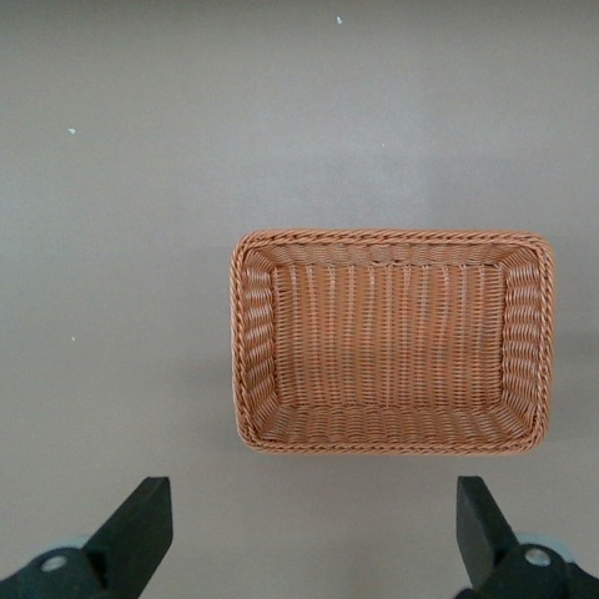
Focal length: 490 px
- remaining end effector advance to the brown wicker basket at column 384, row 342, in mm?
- Around 413mm.
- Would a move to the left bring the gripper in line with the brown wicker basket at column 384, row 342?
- Nope.
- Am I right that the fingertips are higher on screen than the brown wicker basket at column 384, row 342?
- Nope.
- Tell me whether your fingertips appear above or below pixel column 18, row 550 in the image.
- Above.
